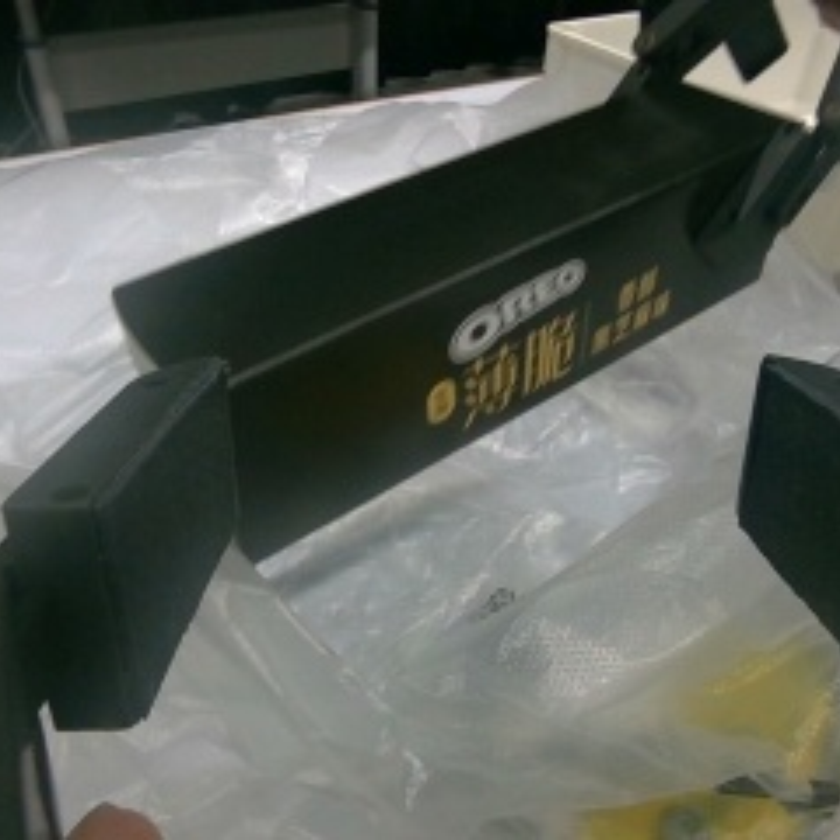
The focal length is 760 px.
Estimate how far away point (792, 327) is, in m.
0.28
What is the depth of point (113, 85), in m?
1.68
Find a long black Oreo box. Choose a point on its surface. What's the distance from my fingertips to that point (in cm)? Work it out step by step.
Where the fingertips would meet: at (505, 433), depth ≈ 11.2 cm
Long black Oreo box: at (414, 309), depth ≈ 16.7 cm
Forward = object depth − fingertip depth = 16.7 − 11.2 = 5.5 cm
Right of the fingertips ≈ -1.5 cm
Down from the fingertips ≈ -2.6 cm
Straight-line distance = √(forward² + right² + down²) = √(5.5² + (-1.5)² + (-2.6)²) = 6.3 cm
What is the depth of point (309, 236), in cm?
18.4
